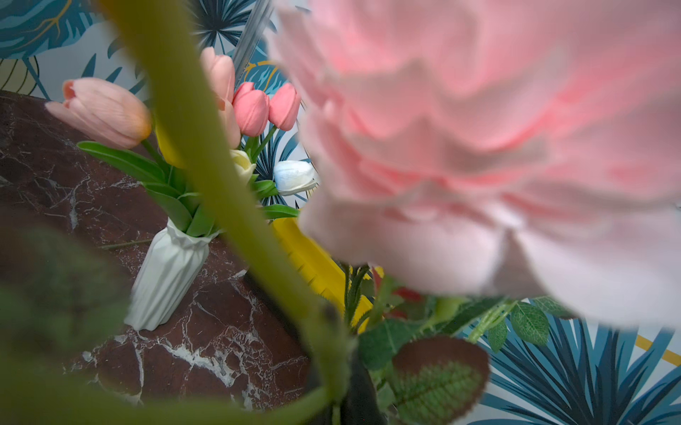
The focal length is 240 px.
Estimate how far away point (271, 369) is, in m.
0.408
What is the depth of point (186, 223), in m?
0.243
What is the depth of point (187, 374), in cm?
33.0
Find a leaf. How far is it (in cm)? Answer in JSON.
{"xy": [528, 317], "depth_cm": 22.3}
